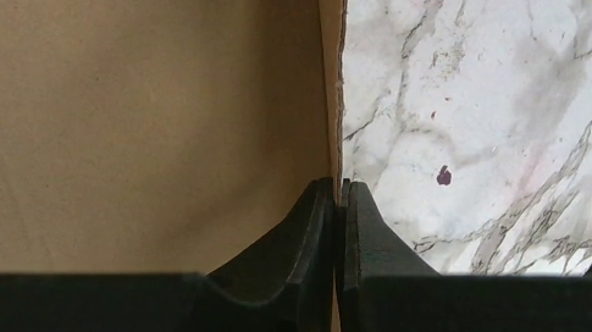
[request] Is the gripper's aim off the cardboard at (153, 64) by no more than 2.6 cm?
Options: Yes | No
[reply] No
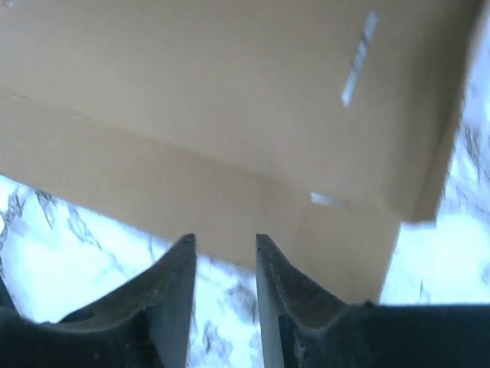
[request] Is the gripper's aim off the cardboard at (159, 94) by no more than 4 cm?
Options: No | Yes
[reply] No
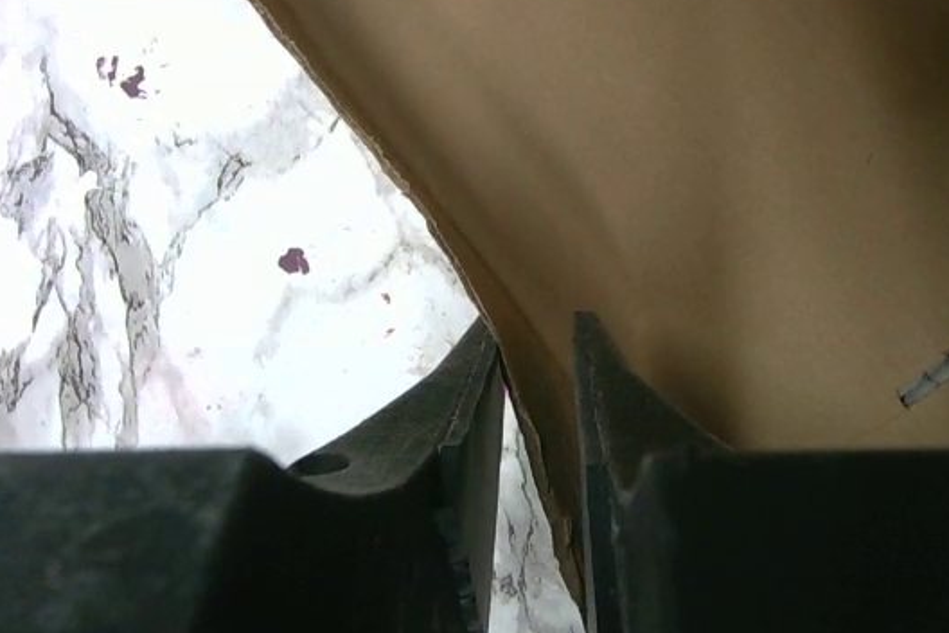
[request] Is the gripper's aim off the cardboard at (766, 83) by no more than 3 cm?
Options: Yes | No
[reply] No
